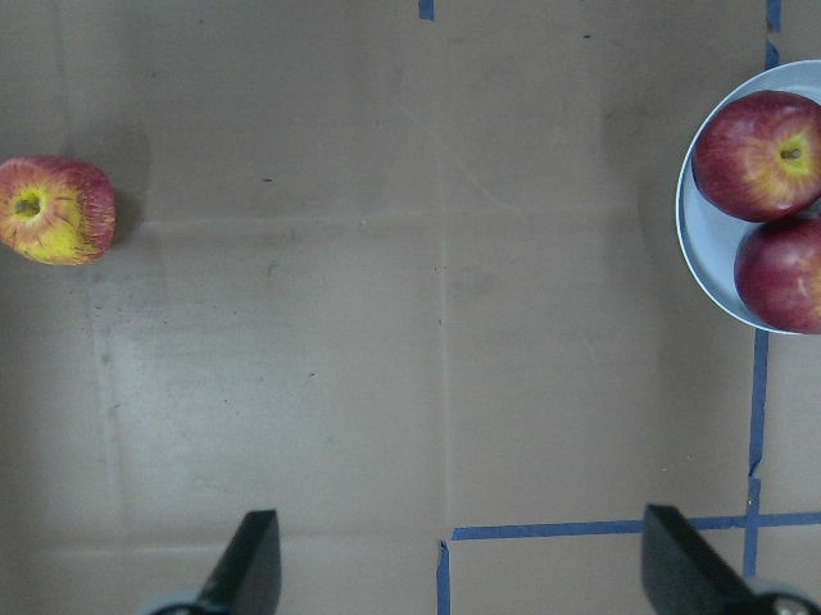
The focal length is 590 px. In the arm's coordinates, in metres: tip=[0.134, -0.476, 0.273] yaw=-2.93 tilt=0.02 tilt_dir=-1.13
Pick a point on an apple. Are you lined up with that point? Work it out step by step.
Apple: at (55, 209)
Spot straight below the gripper: (432, 358)
Offset right in the image ≈ -0.224 m
Offset up in the image ≈ 0.106 m
Image right, in the arm's axes = (cos(yaw), sin(yaw)) = (cos(-2.93), sin(-2.93)) = (-0.978, -0.210)
Image up, in the arm's axes = (-sin(yaw), cos(yaw)) = (0.210, -0.978)
Move = offset right * image right + offset up * image up = -0.224 * (-0.978, -0.210) + 0.106 * (0.210, -0.978) = (0.241, -0.057) m
Target = tip + move = (0.134, -0.476) + (0.241, -0.057) = (0.375, -0.533) m
Distance to move = sqrt(0.241^2 + (-0.057)^2) = 0.248 m
Lined up (within 0.02 m)? 0.248 >= 0.02, so no
